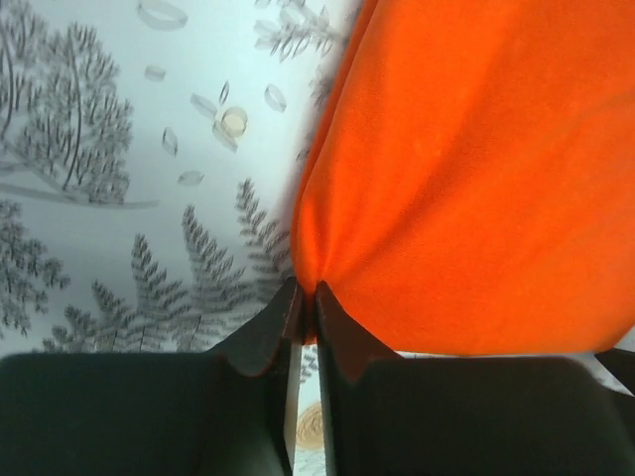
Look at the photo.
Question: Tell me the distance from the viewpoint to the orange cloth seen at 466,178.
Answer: 0.144 m

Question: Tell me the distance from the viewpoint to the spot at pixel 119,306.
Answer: 0.129 m

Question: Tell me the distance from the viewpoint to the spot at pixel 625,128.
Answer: 0.158 m

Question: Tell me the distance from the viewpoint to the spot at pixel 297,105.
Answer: 0.119 m

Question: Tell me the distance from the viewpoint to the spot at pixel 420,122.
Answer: 0.129 m

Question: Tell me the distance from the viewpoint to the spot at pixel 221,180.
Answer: 0.122 m

